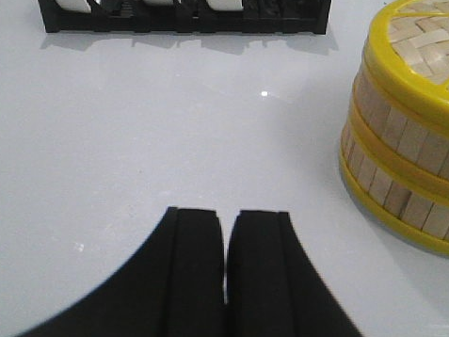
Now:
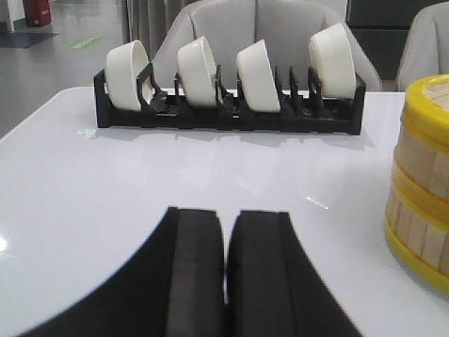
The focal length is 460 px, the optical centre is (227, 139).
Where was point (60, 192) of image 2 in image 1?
[15, 122]
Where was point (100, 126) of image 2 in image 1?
[48, 31]
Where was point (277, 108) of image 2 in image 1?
[239, 7]
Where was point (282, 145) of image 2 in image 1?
[245, 50]
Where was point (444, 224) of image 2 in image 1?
[392, 171]
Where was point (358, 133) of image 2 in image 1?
[323, 32]
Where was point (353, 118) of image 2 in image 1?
[319, 16]
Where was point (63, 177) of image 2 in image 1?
[16, 102]
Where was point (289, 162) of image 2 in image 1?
[251, 73]
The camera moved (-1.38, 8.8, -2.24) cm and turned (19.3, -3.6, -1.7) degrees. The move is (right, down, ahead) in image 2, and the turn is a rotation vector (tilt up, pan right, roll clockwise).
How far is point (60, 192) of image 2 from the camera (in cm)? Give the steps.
Match in image 1: (15, 122)
Lens distortion: small
Corrected for the turn = (15, 122) rotated by (-19.3, 3.6, 1.7) degrees = (39, 273)
Parallax in y = 273 - 192 = 81 px
Pixels from centre = 273 - 139 = 134 px
Depth = (focal length × move down - pixels from centre × move ahead) / parallax = (460 × 8.8 - 134 × (-2.24)) / 81 = (4048 - (-300.16)) / 81 = 4348.16 / 81 = 53.7 cm
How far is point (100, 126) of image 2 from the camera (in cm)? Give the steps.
Match in image 1: (48, 31)
Lens distortion: small
Corrected for the turn = (48, 31) rotated by (-19.3, 3.6, 1.7) degrees = (85, 184)
Parallax in y = 184 - 126 = 58 px
Pixels from centre = 184 - 139 = 45 px
Depth = (focal length × move down - pixels from centre × move ahead) / parallax = (460 × 8.8 - 45 × (-2.24)) / 58 = (4048 - (-100.8)) / 58 = 4148.8 / 58 = 71.5 cm
